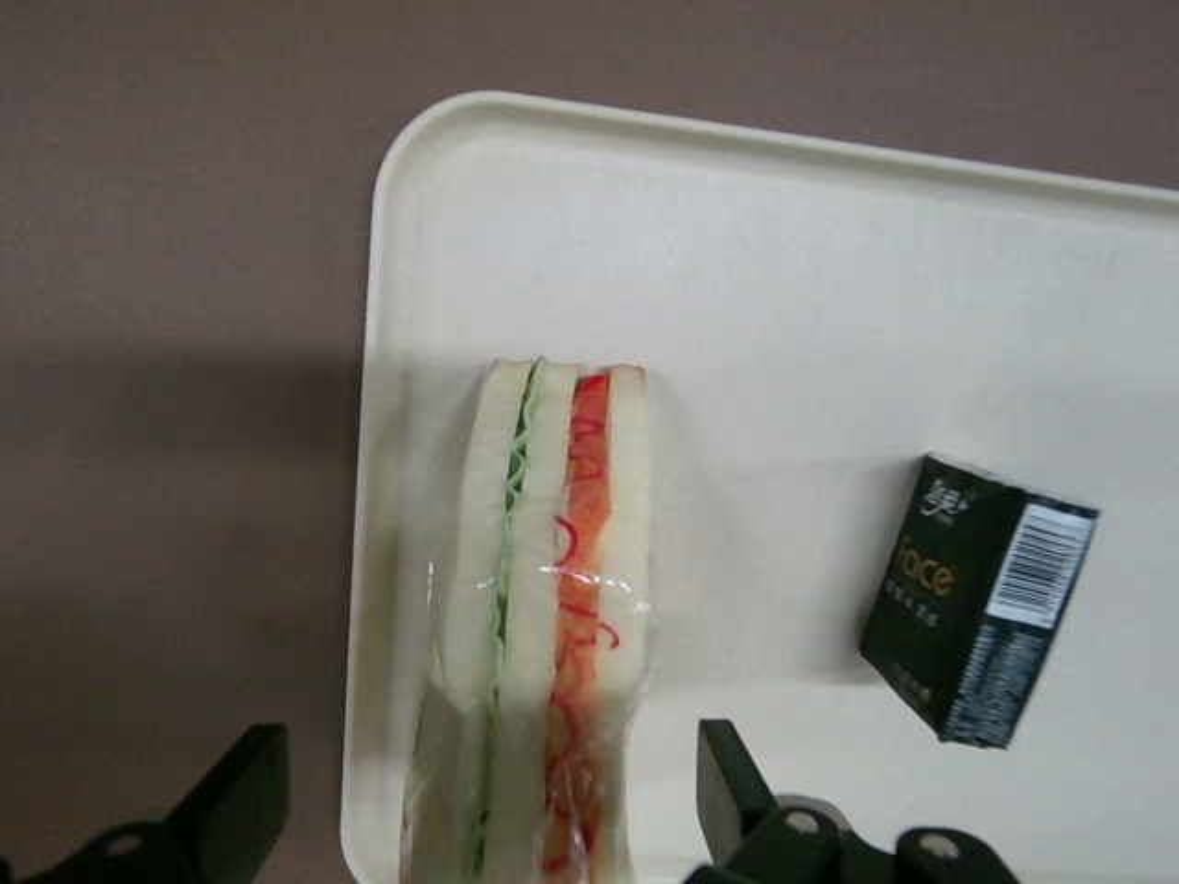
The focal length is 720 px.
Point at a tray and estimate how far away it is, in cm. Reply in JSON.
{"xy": [793, 277], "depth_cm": 22.6}
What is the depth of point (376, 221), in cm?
20.7
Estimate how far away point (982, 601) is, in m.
0.191
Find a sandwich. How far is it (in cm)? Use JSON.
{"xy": [549, 628], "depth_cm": 15.7}
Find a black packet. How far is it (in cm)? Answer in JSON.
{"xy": [980, 599], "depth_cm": 19.1}
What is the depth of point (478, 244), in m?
0.218
